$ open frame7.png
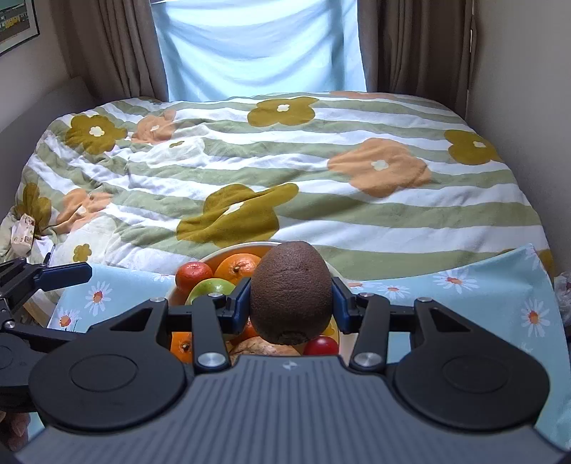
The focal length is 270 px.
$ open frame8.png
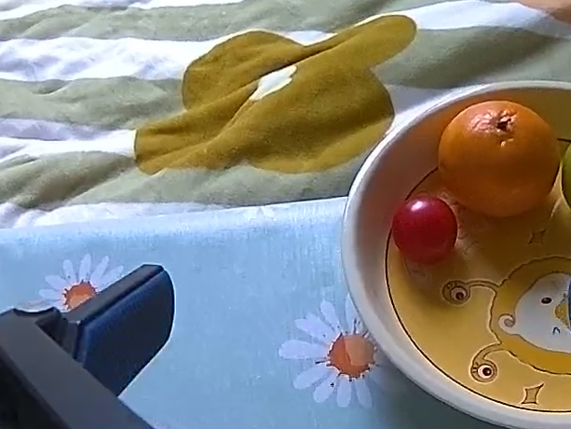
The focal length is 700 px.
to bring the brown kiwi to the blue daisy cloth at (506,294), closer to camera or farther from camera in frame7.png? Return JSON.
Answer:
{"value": "farther"}
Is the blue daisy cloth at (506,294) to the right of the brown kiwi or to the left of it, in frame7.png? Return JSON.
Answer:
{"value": "right"}
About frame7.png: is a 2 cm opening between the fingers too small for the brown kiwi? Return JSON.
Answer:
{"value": true}
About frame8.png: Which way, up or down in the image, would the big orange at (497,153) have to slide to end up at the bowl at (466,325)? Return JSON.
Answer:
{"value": "down"}
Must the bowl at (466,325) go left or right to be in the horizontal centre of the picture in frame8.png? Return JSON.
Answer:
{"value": "left"}
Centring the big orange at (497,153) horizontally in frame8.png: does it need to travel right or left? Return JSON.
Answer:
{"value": "left"}
